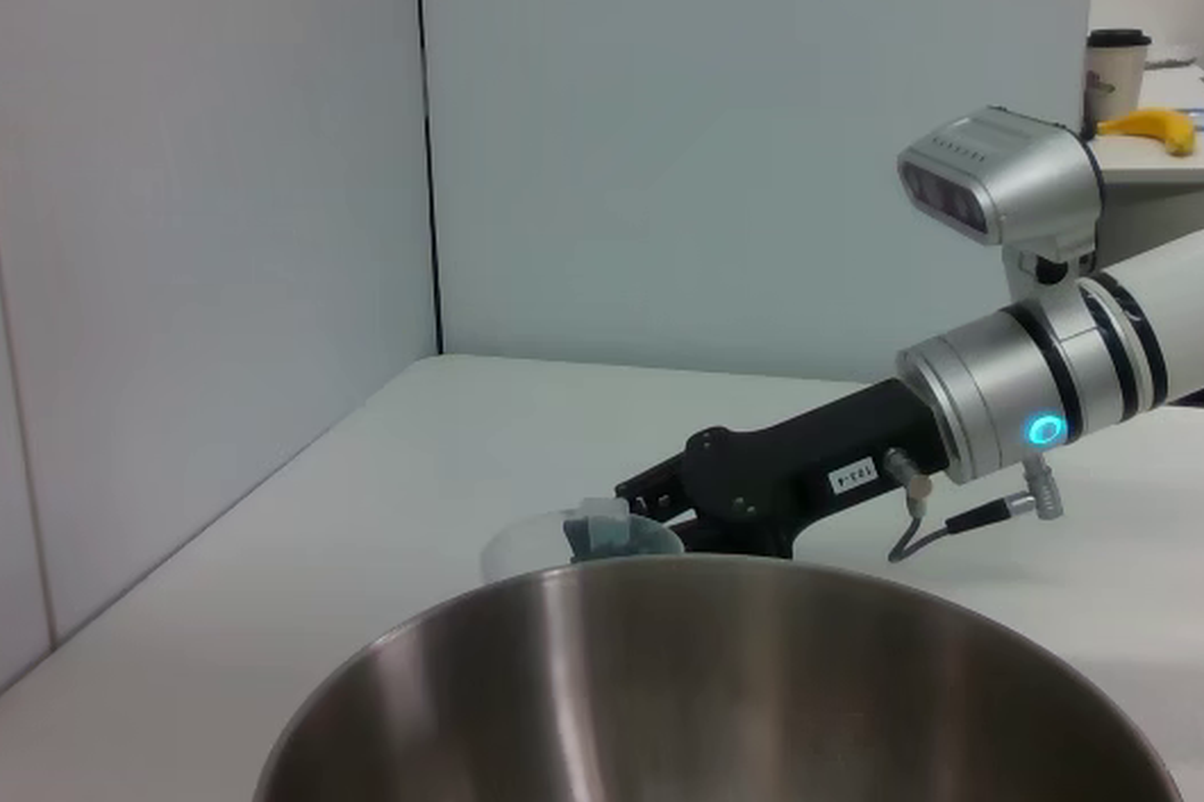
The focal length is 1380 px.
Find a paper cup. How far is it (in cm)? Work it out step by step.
Location: (1116, 67)
Endpoints: (1115, 116), (1119, 29)
Size in pixels = sqrt((1119 - 1115)^2 + (116 - 29)^2) = 87 px
Actual size: about 11.4 cm
Depth = focal length * actual size / size in pixels = 1380 * 11.4 / 87 = 180.8 cm
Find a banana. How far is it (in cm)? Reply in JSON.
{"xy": [1155, 132], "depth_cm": 186.7}
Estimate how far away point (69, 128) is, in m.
0.557
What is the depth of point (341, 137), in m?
0.783
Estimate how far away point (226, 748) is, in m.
0.509
